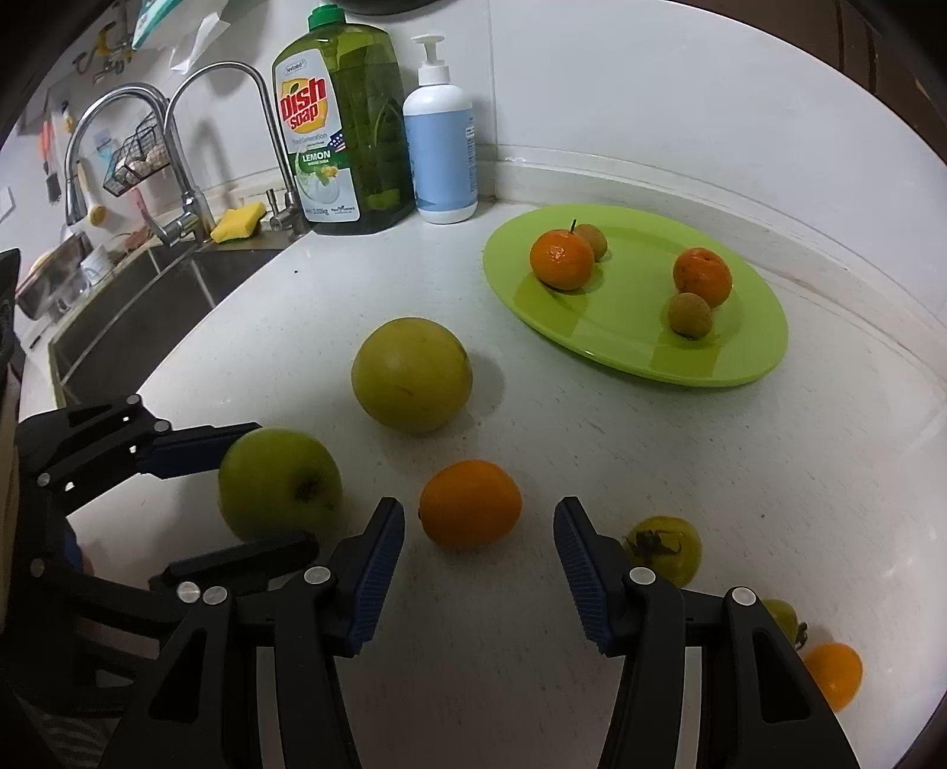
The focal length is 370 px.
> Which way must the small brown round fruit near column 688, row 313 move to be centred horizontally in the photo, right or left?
left
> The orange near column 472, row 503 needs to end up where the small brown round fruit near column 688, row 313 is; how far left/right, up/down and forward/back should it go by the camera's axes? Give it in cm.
right: 12.2, then up: 8.5, then forward: 6.3
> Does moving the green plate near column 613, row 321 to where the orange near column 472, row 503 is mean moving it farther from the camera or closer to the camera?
closer
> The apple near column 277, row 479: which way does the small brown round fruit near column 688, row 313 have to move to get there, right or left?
left
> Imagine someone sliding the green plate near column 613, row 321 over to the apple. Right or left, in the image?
left
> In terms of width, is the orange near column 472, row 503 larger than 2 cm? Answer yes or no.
yes
